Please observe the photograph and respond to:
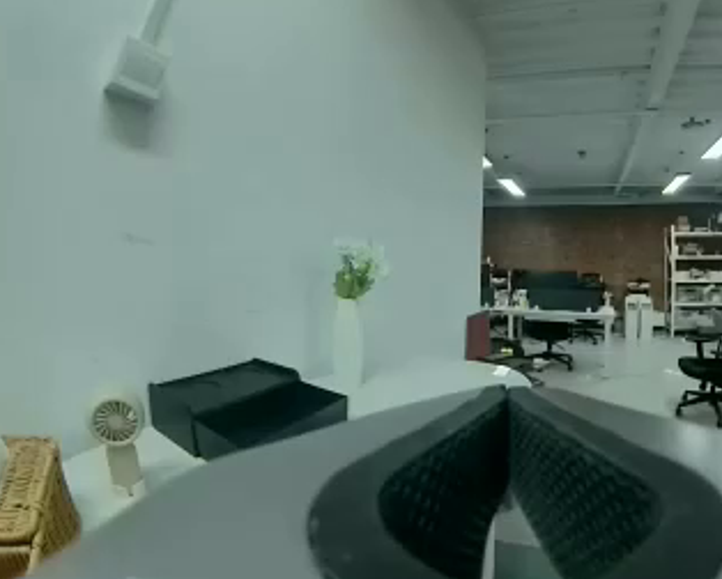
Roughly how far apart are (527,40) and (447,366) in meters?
2.257

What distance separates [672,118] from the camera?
2156 millimetres

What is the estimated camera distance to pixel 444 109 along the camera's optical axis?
1.560 m

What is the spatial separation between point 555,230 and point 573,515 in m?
5.375

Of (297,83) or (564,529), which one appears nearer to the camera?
(564,529)

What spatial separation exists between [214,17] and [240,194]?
1.239ft

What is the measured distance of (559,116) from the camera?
277.9cm

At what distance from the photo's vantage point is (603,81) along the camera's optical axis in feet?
6.571

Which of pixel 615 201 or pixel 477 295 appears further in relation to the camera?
pixel 615 201

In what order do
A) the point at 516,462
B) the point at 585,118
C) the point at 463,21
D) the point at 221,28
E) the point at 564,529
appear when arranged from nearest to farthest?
the point at 564,529
the point at 516,462
the point at 221,28
the point at 463,21
the point at 585,118

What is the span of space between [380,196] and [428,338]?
71.2 cm

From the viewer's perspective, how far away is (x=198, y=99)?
25.81 inches

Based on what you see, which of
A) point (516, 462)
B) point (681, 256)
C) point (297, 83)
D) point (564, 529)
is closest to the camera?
point (564, 529)

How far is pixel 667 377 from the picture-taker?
2.868 meters

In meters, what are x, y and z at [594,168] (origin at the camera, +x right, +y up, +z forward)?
(3.200, 1.649, 3.906)

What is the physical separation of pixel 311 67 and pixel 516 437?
1009 mm

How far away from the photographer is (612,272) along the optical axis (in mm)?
4167

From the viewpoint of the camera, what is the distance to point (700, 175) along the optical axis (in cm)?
311.8

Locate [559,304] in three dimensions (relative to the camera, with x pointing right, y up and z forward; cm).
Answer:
(228.0, -26.0, 367.8)

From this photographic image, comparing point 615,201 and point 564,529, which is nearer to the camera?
point 564,529

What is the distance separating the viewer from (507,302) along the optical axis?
4275 millimetres

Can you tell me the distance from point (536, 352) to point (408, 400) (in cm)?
425.1

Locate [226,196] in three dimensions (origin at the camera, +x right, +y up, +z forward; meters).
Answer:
(-0.289, 0.183, 0.751)
